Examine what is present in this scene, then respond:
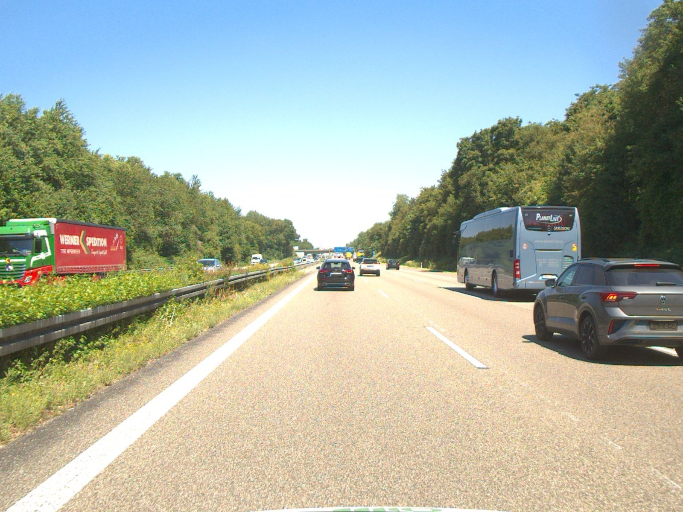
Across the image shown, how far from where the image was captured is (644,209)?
38830mm

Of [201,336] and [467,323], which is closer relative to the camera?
[201,336]

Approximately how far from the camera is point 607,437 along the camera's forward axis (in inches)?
235

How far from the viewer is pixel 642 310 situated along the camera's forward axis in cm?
921

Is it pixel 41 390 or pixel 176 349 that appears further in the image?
pixel 176 349

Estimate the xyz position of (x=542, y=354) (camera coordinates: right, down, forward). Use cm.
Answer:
(329, 153, 1122)

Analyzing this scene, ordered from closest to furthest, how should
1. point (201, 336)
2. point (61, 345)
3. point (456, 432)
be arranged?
point (456, 432) < point (61, 345) < point (201, 336)

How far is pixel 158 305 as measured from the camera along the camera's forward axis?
1457 cm

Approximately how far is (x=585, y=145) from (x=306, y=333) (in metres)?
35.4

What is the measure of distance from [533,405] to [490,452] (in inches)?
76.9

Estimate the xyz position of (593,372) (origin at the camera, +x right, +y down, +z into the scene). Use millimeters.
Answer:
(3483, 1539, 9496)

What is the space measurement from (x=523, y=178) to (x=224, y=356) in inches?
2285

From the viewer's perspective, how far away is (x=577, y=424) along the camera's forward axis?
252 inches

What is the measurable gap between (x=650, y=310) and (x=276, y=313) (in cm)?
1171

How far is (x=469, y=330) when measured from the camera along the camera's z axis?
1478 centimetres

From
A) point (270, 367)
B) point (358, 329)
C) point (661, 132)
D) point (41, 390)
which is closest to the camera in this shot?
point (41, 390)

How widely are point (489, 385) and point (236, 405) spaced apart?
10.3 feet

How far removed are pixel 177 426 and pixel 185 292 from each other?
1162 centimetres

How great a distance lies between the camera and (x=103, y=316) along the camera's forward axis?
1096 cm

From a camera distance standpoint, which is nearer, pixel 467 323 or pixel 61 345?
pixel 61 345

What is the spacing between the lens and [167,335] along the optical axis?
12444 mm

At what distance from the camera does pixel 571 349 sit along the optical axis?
38.9 feet

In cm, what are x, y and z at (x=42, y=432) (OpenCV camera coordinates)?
(-260, 146, 605)
